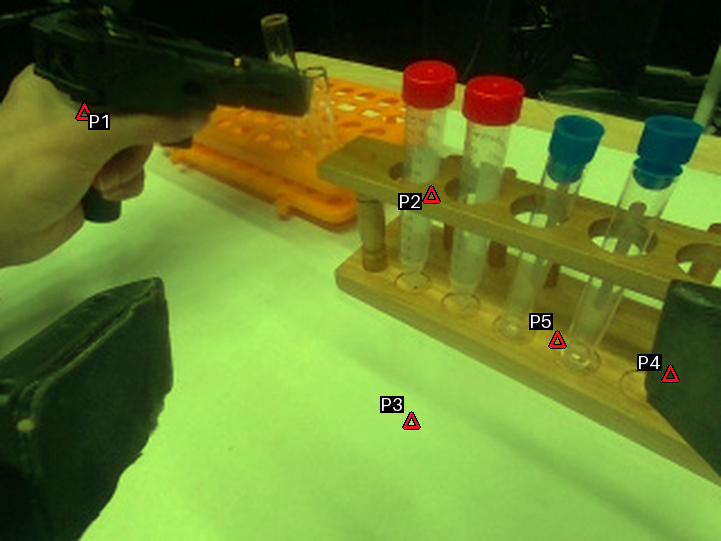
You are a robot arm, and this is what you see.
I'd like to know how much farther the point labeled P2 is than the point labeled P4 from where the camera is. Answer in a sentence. That's about 12.4 cm.
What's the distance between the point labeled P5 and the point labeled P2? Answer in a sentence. The distance is about 9.4 cm.
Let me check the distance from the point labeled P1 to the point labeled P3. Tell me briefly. Somewhere around 21.4 cm.
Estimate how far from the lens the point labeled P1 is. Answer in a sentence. That's 23.5 cm.
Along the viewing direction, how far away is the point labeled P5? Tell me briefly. Estimated at 23.2 cm.
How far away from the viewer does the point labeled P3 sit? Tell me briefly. 22.4 cm or so.
